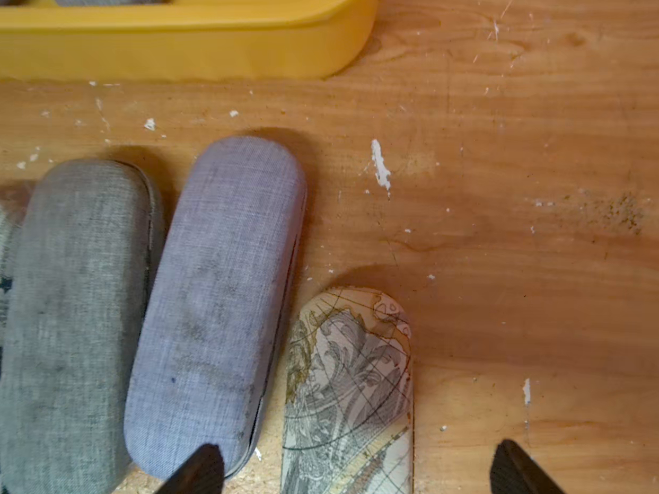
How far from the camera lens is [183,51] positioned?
0.585 ft

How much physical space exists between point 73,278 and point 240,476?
0.411ft

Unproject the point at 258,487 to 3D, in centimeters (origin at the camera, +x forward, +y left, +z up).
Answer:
(18.9, 3.7, -11.9)

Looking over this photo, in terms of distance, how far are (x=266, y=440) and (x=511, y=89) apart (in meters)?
0.23

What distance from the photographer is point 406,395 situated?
0.15 metres

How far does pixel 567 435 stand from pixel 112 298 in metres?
0.24

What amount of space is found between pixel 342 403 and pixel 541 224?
141 mm

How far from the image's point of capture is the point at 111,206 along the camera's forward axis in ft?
0.61

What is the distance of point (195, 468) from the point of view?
8.4cm

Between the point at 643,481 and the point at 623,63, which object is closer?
the point at 643,481

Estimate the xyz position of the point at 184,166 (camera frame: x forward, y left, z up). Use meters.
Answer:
(0.222, 0.085, 0.044)

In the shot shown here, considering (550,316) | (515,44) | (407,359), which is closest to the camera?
(407,359)

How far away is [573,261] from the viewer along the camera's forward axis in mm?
185

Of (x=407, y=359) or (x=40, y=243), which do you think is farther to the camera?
(x=40, y=243)

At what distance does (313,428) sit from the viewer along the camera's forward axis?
0.502 feet

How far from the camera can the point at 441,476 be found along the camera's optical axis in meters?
0.18

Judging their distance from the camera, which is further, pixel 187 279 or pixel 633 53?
pixel 633 53

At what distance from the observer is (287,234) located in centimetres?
18.3

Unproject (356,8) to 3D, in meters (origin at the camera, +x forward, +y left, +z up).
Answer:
(0.162, -0.013, 0.099)

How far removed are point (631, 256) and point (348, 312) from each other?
0.16 meters

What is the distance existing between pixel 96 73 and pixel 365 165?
0.16m

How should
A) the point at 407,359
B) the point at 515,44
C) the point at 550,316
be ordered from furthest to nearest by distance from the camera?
the point at 515,44 > the point at 550,316 > the point at 407,359

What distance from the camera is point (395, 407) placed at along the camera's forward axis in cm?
15.0
